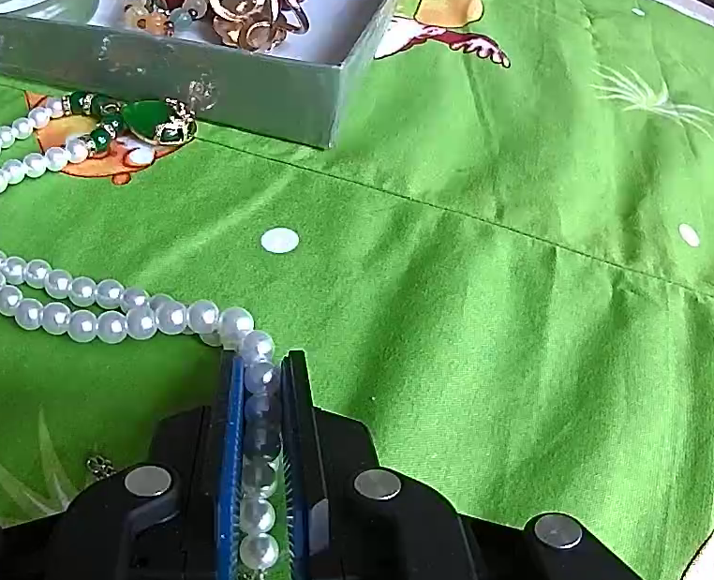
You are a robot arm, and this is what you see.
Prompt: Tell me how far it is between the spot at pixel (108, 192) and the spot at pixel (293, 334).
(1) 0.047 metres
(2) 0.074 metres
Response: 2

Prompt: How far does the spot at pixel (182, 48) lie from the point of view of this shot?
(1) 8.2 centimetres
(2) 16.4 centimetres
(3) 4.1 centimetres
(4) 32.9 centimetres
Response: 2

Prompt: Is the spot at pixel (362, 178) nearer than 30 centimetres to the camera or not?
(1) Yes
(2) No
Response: 1

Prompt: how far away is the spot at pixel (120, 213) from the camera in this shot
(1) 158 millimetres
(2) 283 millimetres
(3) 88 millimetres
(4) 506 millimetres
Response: 1

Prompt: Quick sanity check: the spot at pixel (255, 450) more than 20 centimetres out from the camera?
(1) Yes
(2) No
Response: 2

